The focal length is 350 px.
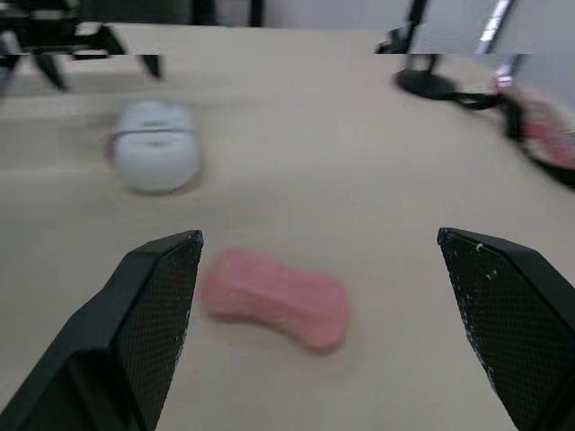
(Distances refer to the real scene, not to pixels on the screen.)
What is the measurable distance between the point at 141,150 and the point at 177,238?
20.9cm

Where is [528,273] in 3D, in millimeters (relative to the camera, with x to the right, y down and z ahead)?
(46, 11, 67)

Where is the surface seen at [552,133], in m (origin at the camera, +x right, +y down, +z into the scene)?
(0.313, -0.100, 0.412)

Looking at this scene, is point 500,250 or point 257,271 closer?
point 500,250

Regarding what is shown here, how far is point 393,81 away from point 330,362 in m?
0.525

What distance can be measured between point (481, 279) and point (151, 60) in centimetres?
39.2

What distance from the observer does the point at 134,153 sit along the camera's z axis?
0.881 ft

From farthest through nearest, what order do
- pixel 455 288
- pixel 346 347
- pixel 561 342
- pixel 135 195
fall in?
pixel 135 195 → pixel 346 347 → pixel 455 288 → pixel 561 342

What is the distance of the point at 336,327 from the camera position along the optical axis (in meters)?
0.206

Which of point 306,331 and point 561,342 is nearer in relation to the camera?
point 561,342

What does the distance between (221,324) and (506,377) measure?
0.157 m

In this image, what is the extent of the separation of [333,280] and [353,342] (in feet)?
0.137

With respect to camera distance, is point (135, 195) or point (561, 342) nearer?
point (561, 342)

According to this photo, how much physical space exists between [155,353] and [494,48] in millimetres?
986

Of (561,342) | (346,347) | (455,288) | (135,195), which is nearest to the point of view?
(561,342)

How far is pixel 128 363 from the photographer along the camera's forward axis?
5.8 centimetres

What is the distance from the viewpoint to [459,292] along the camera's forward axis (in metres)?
0.091

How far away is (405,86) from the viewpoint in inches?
21.23

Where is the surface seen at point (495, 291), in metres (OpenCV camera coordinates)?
(0.044, 0.016, 0.075)

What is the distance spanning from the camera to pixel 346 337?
0.204 m

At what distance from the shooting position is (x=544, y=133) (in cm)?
41.3

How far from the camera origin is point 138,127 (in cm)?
30.0

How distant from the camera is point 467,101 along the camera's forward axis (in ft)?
1.647
